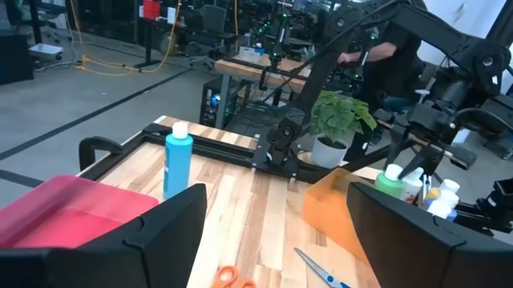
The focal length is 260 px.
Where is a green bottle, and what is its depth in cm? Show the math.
Pixel: (387, 184)
Edge pixels: (380, 174), (402, 184)
Span in pixels = √((402 - 380)² + (184 - 174)²) = 24 px
Real span ≈ 4.6 cm
Distance = focal length × real span / span in pixels = 260 × 4.6 / 24 = 49.8 cm
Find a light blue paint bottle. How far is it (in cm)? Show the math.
Pixel: (179, 139)
Edge pixels: (165, 160), (190, 161)
Span in pixels = √((190 - 165)² + (161 - 160)²) = 25 px
Real span ≈ 4.6 cm
Distance = focal length × real span / span in pixels = 260 × 4.6 / 25 = 47.8 cm
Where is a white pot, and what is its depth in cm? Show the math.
Pixel: (329, 155)
Edge pixels: (313, 149), (344, 156)
Span in pixels = √((344 - 313)² + (156 - 149)²) = 32 px
Real span ≈ 9.0 cm
Distance = focal length × real span / span in pixels = 260 × 9.0 / 32 = 73.1 cm
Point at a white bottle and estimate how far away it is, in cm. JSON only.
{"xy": [412, 181], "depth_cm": 51.1}
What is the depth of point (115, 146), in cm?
60.3
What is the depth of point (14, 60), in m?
2.721
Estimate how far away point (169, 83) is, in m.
3.823
